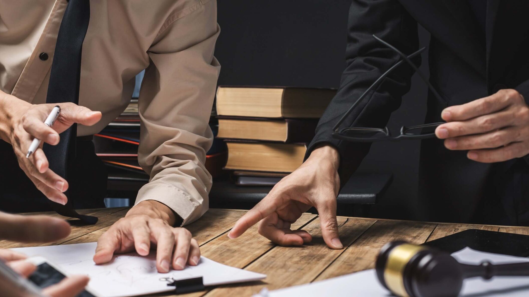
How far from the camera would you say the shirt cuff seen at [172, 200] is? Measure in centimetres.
109.3 cm
